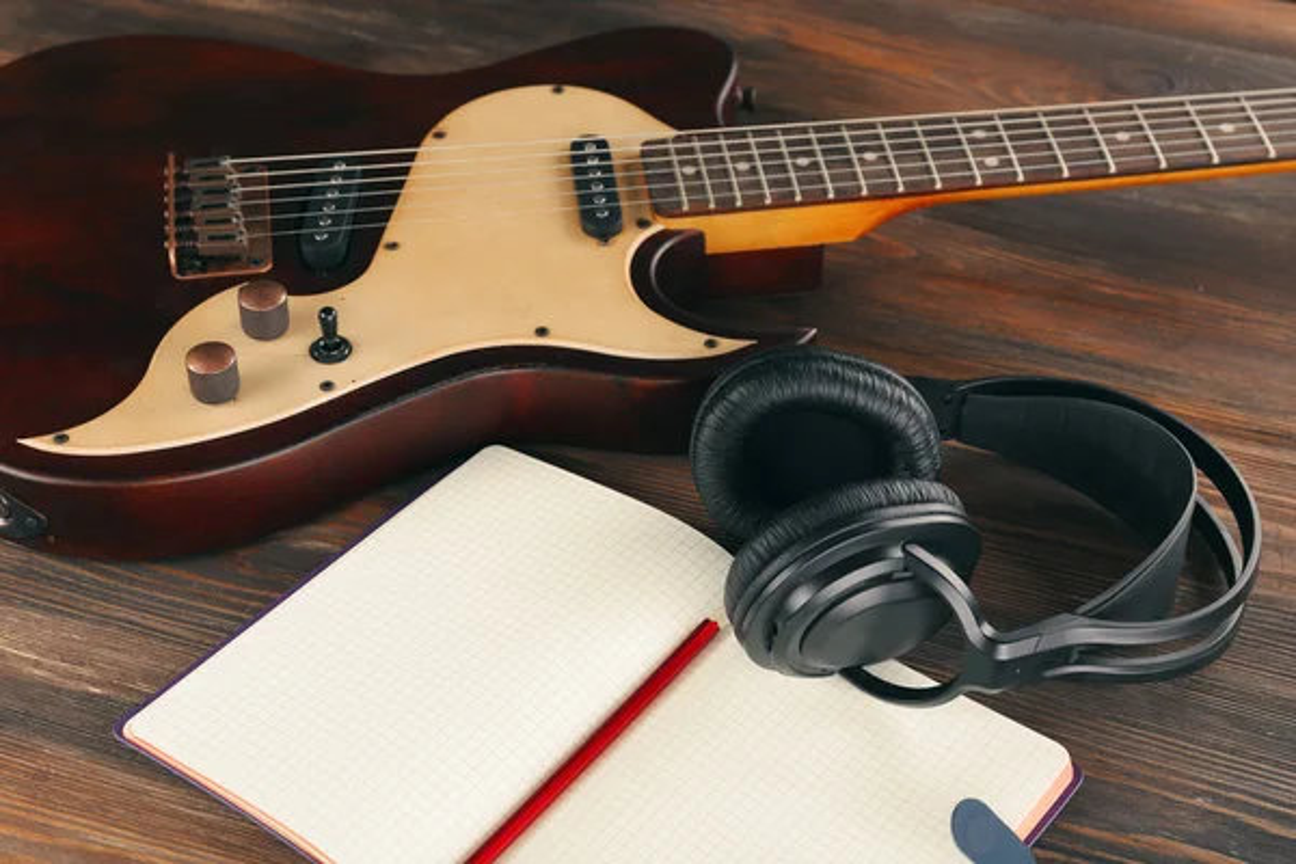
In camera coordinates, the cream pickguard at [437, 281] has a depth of 111.2cm.
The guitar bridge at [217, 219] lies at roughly 112.2cm from the camera.
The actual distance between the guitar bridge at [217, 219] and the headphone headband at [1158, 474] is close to 42.8cm.
